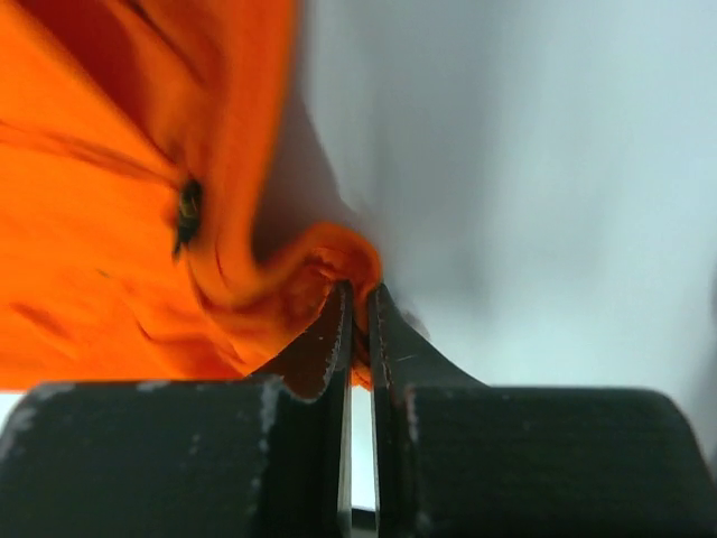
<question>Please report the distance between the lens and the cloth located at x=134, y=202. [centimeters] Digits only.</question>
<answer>13.3</answer>
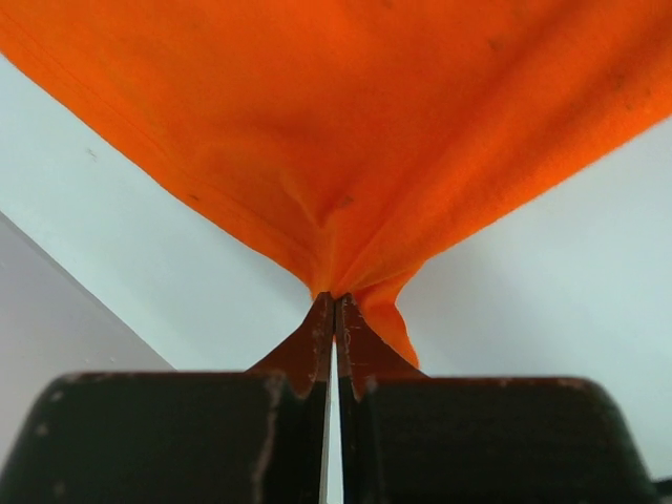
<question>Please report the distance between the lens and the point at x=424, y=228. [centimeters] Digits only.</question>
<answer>16.0</answer>
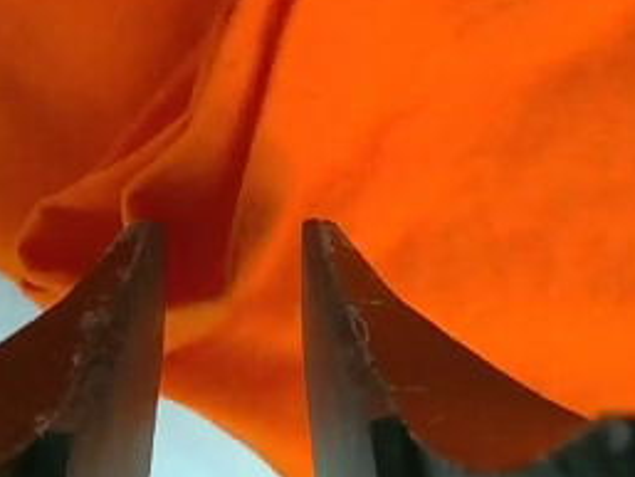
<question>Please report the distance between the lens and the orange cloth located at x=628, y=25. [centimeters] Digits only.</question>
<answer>17.2</answer>
